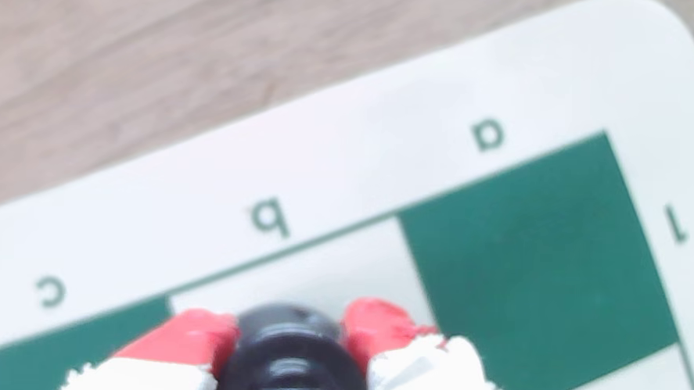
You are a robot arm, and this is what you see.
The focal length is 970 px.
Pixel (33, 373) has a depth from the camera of 0.149 m.
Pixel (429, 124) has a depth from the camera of 0.153 m.
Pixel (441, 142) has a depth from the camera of 0.153 m.
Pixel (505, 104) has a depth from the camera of 0.153 m.
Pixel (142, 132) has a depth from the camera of 0.156 m.
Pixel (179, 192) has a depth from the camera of 0.153 m.
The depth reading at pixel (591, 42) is 0.154 m.
